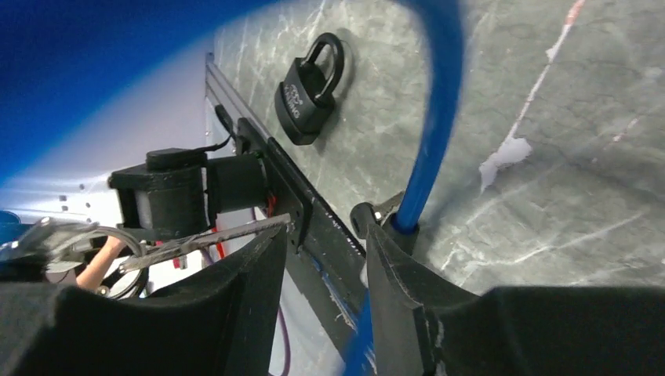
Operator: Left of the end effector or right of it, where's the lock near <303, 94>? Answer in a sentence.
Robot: The lock near <303, 94> is positioned to the gripper's left.
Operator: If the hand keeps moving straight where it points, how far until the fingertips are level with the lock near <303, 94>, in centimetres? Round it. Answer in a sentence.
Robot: Moving straight along its axis, the tool tip reaches the level of the lock near <303, 94> after 14 cm.
